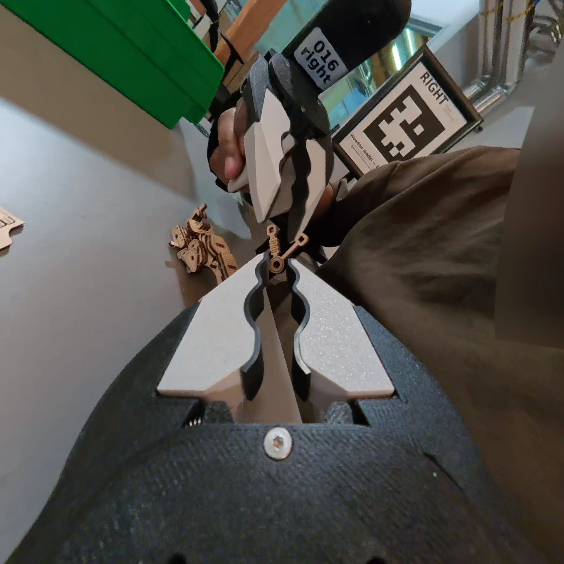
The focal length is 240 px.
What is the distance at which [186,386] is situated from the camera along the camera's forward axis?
0.214 ft

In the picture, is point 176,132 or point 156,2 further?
point 176,132

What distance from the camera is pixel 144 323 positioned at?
144mm

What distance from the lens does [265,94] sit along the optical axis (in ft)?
0.540

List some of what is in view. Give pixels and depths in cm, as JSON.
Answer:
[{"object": "green bin", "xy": [122, 55], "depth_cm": 24.0}, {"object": "grey table", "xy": [76, 213], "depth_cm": 14.8}, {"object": "marker sign", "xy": [406, 122], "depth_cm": 64.5}, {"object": "partly built wooden model", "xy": [201, 247], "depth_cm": 18.4}]

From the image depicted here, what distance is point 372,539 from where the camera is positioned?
0.127ft

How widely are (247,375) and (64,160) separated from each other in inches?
7.87

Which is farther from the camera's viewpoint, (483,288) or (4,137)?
(483,288)

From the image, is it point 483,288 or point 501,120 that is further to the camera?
point 501,120

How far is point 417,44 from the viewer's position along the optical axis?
2958 mm

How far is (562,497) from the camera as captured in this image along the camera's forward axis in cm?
13.6

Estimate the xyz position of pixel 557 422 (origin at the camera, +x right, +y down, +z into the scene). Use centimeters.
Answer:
(17.3, 8.8, 14.9)

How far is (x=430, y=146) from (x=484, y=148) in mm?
439

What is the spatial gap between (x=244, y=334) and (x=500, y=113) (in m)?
3.468

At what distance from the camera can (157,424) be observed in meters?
0.057

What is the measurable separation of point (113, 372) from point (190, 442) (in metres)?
0.094

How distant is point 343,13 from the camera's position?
0.530ft

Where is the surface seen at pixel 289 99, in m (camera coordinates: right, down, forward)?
(0.006, -0.140, 0.182)
